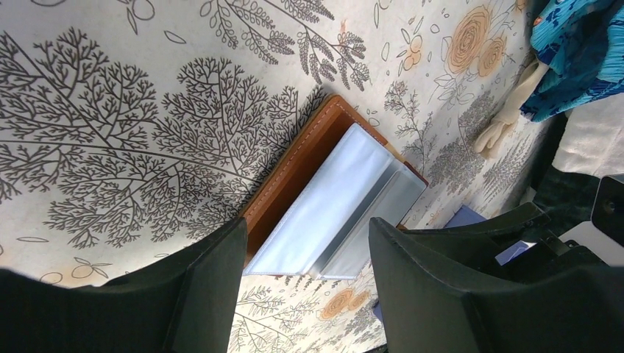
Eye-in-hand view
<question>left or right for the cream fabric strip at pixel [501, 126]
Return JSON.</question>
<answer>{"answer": "right"}</answer>
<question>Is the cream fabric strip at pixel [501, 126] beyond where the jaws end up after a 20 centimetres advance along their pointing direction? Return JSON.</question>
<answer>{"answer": false}</answer>
